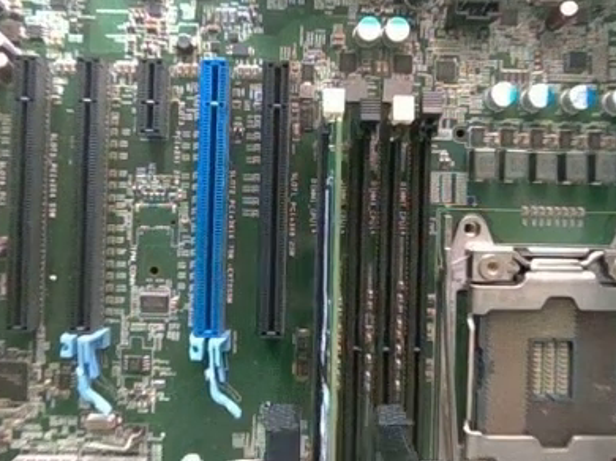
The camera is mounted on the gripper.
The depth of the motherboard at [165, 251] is 8 inches.
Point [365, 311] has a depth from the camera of 8 inches.
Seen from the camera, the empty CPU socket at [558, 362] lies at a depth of 8 inches.
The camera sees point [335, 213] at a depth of 7 inches.
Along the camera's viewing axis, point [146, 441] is 8 inches out.
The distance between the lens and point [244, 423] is 8 inches.
